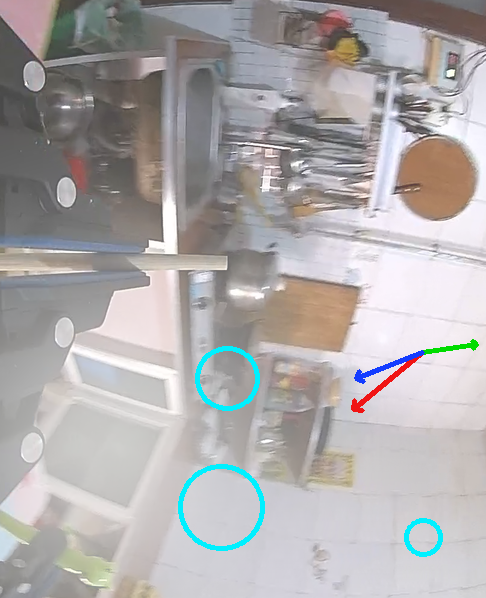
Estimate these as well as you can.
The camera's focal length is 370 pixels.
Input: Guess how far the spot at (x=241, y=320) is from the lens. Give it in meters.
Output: 1.75
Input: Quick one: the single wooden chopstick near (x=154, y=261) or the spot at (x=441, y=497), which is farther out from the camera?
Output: spot at (x=441, y=497)
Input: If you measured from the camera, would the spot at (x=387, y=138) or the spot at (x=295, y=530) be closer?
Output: spot at (x=387, y=138)
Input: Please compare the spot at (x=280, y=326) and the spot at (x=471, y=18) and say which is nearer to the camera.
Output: spot at (x=471, y=18)
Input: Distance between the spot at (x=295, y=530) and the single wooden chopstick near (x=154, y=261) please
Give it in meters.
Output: 2.11
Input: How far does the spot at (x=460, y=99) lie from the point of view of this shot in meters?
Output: 1.12
